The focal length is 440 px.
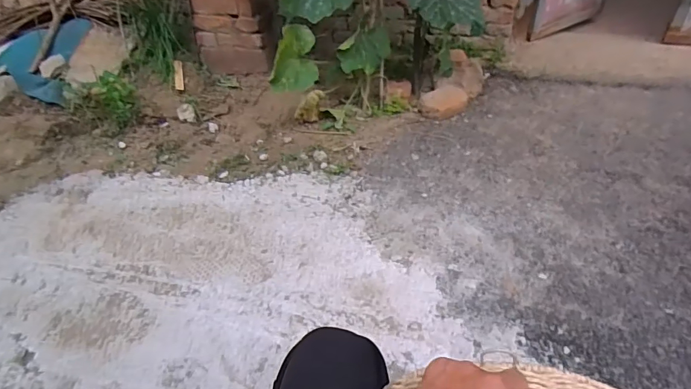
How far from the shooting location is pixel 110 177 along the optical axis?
1.58 metres

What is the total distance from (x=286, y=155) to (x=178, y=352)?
0.84 meters

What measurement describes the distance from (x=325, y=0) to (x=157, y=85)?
1.08m

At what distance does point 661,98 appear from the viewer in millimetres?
1896

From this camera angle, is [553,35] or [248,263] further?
[553,35]

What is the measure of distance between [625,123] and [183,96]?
6.428ft

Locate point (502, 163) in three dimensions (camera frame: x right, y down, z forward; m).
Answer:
(0.561, -0.109, 1.568)

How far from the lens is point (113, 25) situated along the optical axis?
2436 mm

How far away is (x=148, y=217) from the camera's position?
1.42 m

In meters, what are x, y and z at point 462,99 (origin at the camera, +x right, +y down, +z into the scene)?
(0.485, -0.394, 1.827)

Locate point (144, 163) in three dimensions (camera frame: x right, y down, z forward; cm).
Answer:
(-76.2, -11.6, 167.9)

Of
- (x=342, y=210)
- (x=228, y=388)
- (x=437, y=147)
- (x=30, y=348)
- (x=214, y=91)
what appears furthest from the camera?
(x=214, y=91)

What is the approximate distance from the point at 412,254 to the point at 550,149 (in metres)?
0.77

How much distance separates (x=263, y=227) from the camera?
1.34m

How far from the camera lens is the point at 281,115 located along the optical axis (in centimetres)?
189.3

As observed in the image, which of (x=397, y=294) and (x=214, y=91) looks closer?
(x=397, y=294)

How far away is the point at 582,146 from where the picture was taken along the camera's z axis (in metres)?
1.64

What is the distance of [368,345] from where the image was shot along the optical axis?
1.600ft

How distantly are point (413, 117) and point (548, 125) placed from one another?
53.5cm

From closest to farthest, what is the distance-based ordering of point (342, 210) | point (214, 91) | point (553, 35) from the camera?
point (342, 210) < point (214, 91) < point (553, 35)

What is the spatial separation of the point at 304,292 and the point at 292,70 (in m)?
0.82

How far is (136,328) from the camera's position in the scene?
3.545 feet

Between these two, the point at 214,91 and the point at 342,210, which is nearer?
the point at 342,210
